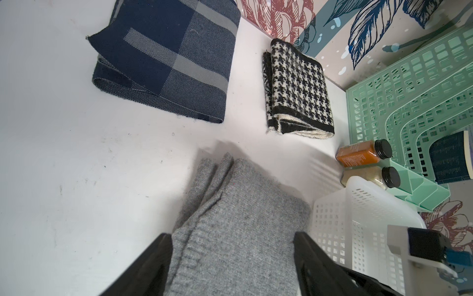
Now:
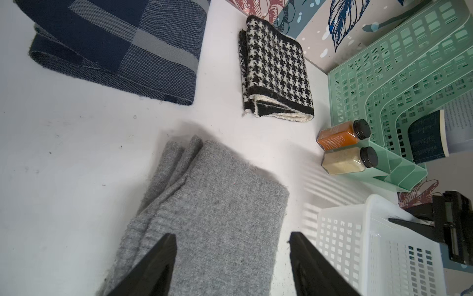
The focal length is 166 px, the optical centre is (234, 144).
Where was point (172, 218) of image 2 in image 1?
[209, 230]
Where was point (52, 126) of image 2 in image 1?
[106, 143]
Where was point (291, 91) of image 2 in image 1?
[313, 110]
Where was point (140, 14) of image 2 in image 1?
[179, 41]
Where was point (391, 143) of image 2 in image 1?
[411, 161]
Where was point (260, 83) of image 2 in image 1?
[285, 103]
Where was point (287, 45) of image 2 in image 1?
[309, 65]
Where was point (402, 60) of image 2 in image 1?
[424, 82]
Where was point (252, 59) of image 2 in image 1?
[277, 80]
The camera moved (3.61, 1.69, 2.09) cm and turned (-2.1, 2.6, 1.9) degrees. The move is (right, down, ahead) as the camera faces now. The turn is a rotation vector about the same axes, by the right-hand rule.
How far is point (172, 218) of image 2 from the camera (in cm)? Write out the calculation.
In image 1: (209, 230)
Lens distortion: small, but non-square pixels can throw off triangulation
Depth by eye ≈ 20.4 cm
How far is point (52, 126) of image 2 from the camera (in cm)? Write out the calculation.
In image 1: (106, 143)
Lens distortion: small
Without the rotation = (106, 143) rotated by (2.1, -2.6, -1.9) degrees = (93, 141)
Disparity in x = 93 - 52 = 41 px
Pixels from centre = 93 - 234 = -141 px
Depth = (focal length * move right - pixels from centre * move ahead) / disparity = (166 * 3.61 - (-141) * 2.09) / 41 = (599.26 - (-294.69)) / 41 = 893.95 / 41 = 21.8 cm
